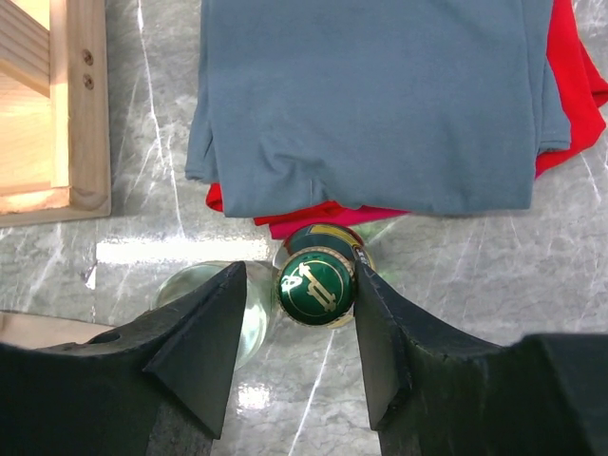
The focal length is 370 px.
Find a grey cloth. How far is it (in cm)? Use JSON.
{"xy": [419, 106], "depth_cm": 26.7}
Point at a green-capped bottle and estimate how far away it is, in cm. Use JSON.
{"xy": [315, 258], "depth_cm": 12.8}
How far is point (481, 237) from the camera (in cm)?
30.5
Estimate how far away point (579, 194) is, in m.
0.304
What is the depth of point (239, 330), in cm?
13.8
